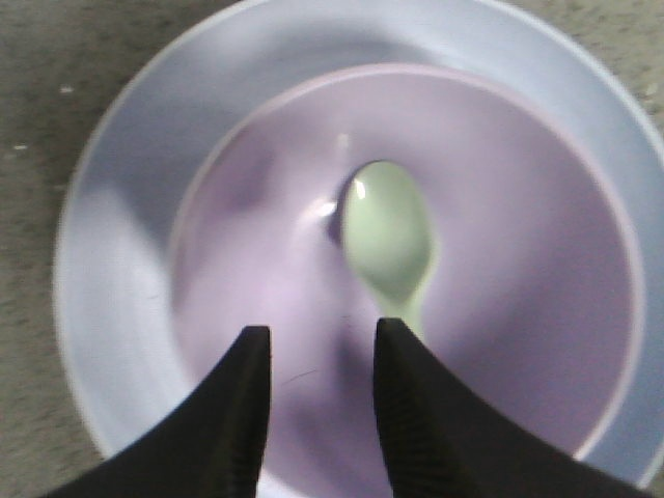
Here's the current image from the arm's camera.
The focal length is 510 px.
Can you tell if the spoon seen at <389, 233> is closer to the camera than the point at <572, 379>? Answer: no
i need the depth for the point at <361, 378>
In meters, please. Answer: roughly 0.192 m
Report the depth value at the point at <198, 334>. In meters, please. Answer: roughly 0.166 m
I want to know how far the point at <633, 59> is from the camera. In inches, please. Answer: roughly 7.9 in
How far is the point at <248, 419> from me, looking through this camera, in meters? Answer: roughly 0.087 m
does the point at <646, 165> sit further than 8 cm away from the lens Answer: yes
